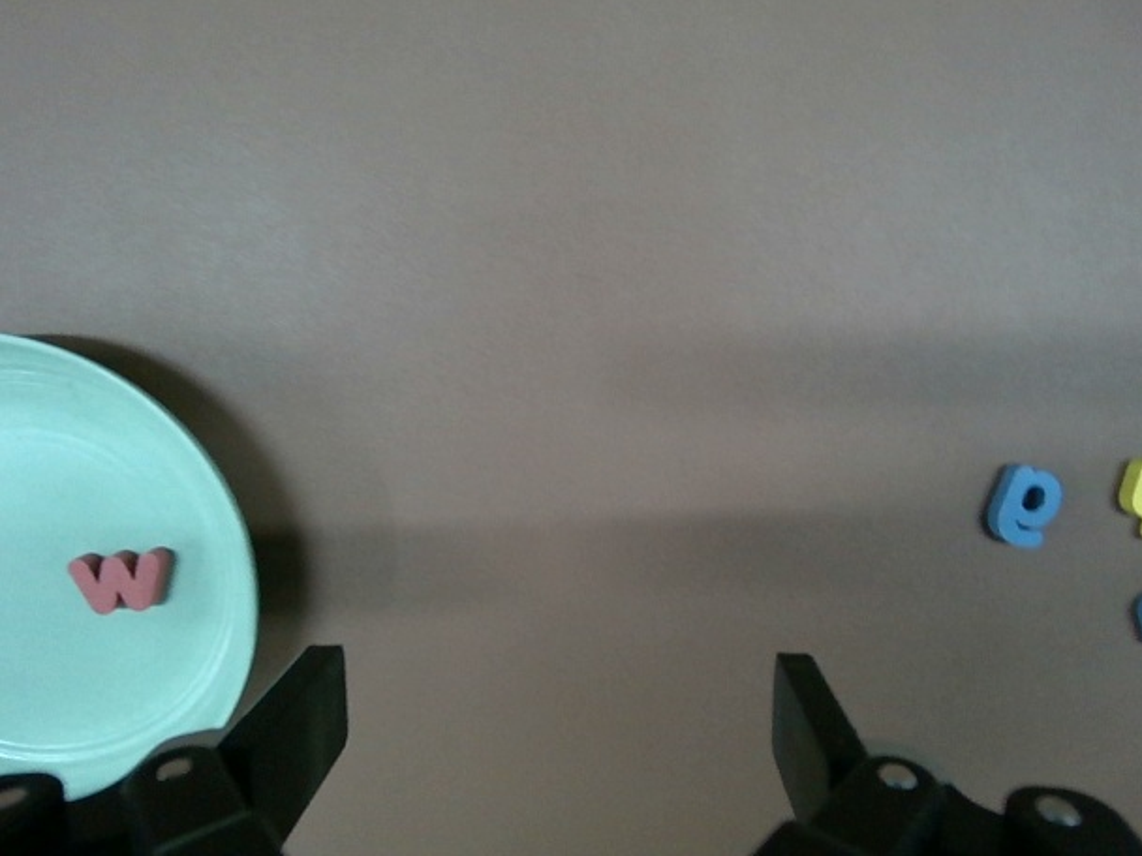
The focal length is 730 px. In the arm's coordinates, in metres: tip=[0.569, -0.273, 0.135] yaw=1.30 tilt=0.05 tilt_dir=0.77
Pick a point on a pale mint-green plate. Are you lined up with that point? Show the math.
Pale mint-green plate: pixel (102, 472)
Going straight down, the gripper lands at: (568, 525)
Error right in the image: about -0.185 m
Error up in the image: about 0.028 m
Image right, in the arm's axes = (cos(yaw), sin(yaw)) = (cos(1.30), sin(1.30)) = (0.267, 0.964)
Image up, in the arm's axes = (-sin(yaw), cos(yaw)) = (-0.964, 0.267)
Move = error right * image right + error up * image up = -0.185 * (0.267, 0.964) + 0.028 * (-0.964, 0.267) = (-0.076, -0.171) m
Target = tip + move = (0.569, -0.273) + (-0.076, -0.171) = (0.493, -0.444) m
Length of the move = sqrt((-0.076)^2 + (-0.171)^2) = 0.187 m
Lined up (within 0.02 m)? 0.187 >= 0.02, so no
